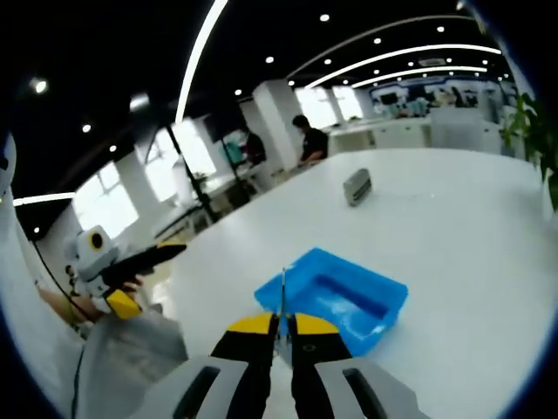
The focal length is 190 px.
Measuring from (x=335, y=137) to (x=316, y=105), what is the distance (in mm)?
2574

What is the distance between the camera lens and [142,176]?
309.9 centimetres

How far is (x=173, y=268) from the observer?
1.815 ft

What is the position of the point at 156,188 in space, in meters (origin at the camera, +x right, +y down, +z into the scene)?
(-2.726, -0.734, 3.322)

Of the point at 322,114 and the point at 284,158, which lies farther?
the point at 322,114

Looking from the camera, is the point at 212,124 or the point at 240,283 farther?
the point at 212,124

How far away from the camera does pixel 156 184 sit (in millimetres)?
3306

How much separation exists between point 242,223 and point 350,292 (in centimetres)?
49.5

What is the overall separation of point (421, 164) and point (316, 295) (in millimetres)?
638

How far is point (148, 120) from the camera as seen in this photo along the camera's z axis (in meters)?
0.547

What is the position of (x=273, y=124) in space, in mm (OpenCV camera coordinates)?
(-186, -2161, 3669)

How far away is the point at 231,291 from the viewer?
34.9 centimetres

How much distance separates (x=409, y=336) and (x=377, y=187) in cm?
46.1

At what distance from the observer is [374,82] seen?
4.138 meters

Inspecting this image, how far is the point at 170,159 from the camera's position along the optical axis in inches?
133.02

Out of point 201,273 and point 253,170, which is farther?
point 253,170

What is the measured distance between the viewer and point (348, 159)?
927 millimetres

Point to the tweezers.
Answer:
(283, 296)
